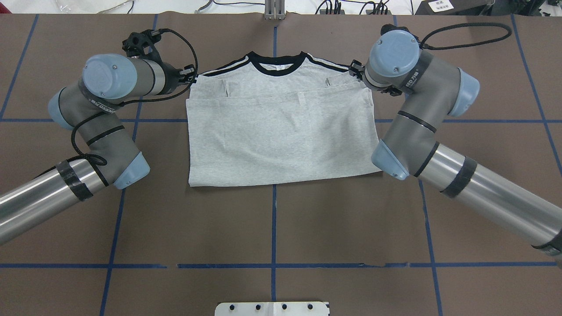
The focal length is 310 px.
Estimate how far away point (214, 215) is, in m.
0.797
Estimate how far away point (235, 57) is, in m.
0.979
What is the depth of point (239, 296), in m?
0.732
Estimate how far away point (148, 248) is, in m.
0.765
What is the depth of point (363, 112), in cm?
88.8
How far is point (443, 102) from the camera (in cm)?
53.0
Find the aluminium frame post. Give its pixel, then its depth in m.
(274, 9), 0.992 m
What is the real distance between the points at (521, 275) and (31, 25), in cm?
162.2
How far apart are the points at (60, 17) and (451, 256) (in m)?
1.393
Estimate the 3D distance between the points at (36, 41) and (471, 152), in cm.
138.0
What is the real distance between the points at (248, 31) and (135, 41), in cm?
44.2
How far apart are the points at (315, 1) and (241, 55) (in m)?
0.438
